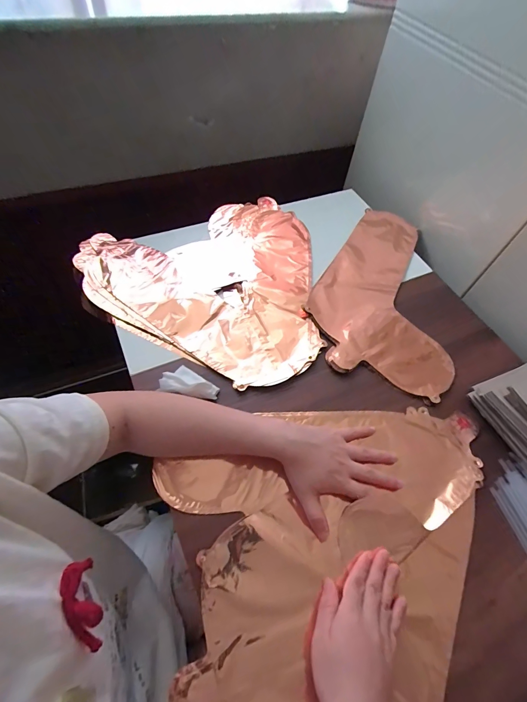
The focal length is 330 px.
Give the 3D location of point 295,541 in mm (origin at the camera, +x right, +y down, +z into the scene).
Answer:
(36, 217, 369)

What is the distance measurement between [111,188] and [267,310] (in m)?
0.542

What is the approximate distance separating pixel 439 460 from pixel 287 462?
0.208 meters

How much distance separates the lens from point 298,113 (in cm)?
95.9

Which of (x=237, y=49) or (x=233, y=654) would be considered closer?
(x=233, y=654)

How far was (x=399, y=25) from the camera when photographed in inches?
26.04

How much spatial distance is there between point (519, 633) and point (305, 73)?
1.114 metres

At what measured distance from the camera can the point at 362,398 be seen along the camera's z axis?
18.42 inches

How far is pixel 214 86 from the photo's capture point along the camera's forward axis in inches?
29.32

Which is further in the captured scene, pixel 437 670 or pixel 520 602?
pixel 520 602

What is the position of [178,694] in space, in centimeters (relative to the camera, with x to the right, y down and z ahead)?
(-7.8, 31.3, 29.5)

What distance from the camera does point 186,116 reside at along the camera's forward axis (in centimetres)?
79.9

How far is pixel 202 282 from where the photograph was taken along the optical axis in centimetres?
55.1

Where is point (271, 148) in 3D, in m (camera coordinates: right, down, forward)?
(0.028, -0.670, 1.073)

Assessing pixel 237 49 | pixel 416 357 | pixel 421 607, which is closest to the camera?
pixel 421 607

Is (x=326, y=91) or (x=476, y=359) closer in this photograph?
(x=476, y=359)

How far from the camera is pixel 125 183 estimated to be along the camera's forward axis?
2.572 ft

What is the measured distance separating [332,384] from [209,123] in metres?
0.795

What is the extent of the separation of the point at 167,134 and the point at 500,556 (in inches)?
43.13

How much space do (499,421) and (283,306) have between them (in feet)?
1.147

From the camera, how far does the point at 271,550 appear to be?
0.364 m

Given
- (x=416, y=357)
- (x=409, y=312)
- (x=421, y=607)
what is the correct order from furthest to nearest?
(x=409, y=312) → (x=416, y=357) → (x=421, y=607)

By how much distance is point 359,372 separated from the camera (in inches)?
19.37
